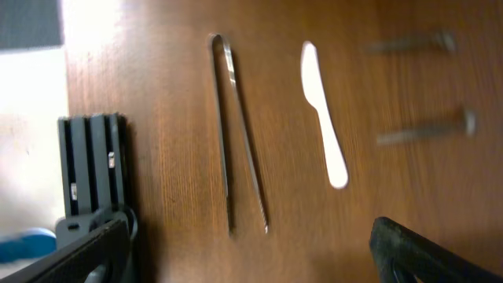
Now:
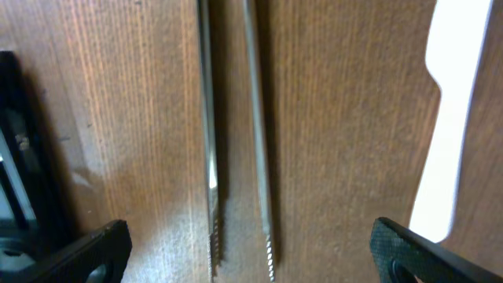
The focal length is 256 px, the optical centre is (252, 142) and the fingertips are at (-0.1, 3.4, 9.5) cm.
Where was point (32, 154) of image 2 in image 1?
[125, 165]
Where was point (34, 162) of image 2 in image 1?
[125, 171]
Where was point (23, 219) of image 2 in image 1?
[116, 202]
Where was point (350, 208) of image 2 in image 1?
[298, 176]
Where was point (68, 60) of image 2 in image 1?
[152, 116]
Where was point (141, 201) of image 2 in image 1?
[182, 191]
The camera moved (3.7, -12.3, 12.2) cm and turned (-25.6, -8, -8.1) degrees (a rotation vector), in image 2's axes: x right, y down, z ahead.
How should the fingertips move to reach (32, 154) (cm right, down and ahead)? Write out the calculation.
Match in image 1: (125, 165)
Lens distortion: small
Without the rotation = (125, 165) rotated by (25.6, 8, 8.1) degrees = (166, 32)
Disparity in x = 166 - 32 = 134 px
Pixels from centre = 166 - 252 = -86 px
Depth = (focal length · move right - pixels from centre · move ahead) / disparity = (256 · 3.7 - (-86) · 12.2) / 134 = (947.2 - (-1049.2)) / 134 = 1996.4 / 134 = 14.9 cm
Right of the camera ≈ -13.0 cm
Down from the camera ≈ 0.7 cm
From the fingertips = (right, down, depth) - fingertips = (-13.0, 0.7, 14.9) - (-0.1, 3.4, 9.5) = (-12.9, -2.7, 5.4) cm
Between the fingers? no
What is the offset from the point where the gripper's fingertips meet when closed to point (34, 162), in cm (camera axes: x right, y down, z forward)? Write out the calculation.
Match in image 1: (125, 171)
Lens distortion: small
Without the rotation = (125, 171) rotated by (25.6, 8, 8.1) degrees = (166, 39)
Disparity in x = 166 - 34 = 132 px
Pixels from centre = 166 - 252 = -86 px
Depth = (focal length · move right - pixels from centre · move ahead) / disparity = (256 · 3.7 - (-86) · 12.2) / 132 = (947.2 - (-1049.2)) / 132 = 1996.4 / 132 = 15.1 cm
Right of the camera ≈ -13.0 cm
Down from the camera ≈ 1.2 cm
From the fingertips = (right, down, depth) - fingertips = (-13.0, 1.2, 15.1) - (-0.1, 3.4, 9.5) = (-12.9, -2.2, 5.6) cm
Between the fingers? no
